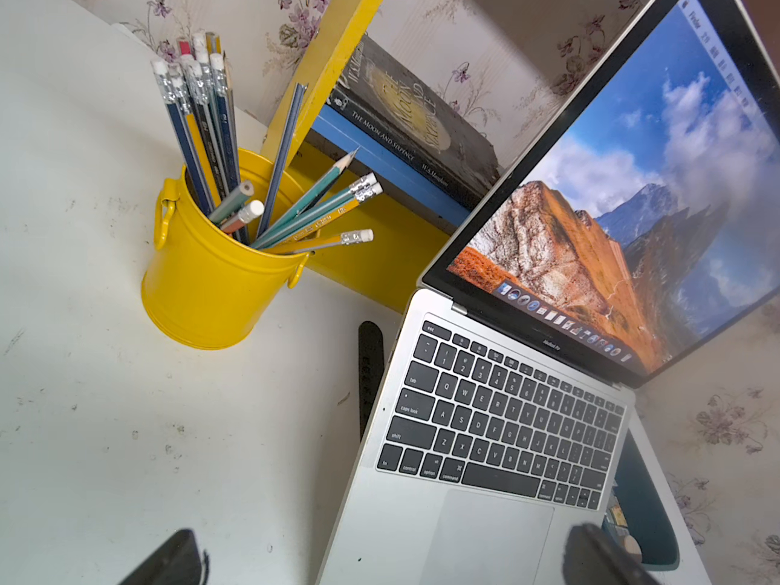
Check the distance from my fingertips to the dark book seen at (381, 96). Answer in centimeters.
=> 37.3 cm.
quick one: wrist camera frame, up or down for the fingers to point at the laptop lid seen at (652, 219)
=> Up.
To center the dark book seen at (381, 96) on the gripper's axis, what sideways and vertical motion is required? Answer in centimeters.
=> Left 0.7 cm, then up 8.7 cm.
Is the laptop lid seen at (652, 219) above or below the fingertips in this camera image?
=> Above.
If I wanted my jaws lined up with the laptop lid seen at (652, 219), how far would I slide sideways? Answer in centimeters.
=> Right 17.7 cm.
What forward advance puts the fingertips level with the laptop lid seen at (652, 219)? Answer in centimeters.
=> 20.9 cm.
